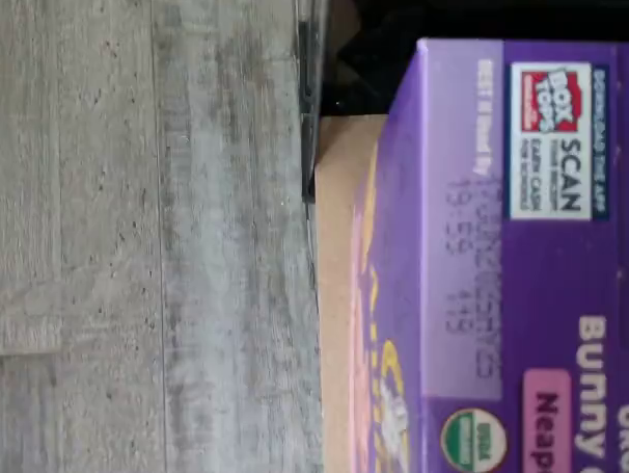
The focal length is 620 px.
> Tell me the distance from the viewpoint to the surface at (255, 169).
0.377 metres
> What is the range offset of the surface at (393, 165) behind the surface at (411, 316)?
0.024 metres
> How far do you reckon the surface at (255, 169) is from the surface at (393, 165)?
0.253 metres
> The surface at (382, 264) — depth?
0.142 metres
> So how far away from us is the surface at (241, 59) in this picture?
0.383 metres
> Is the surface at (146, 445) more in the foreground than the surface at (552, 468)? (Y/N)
N
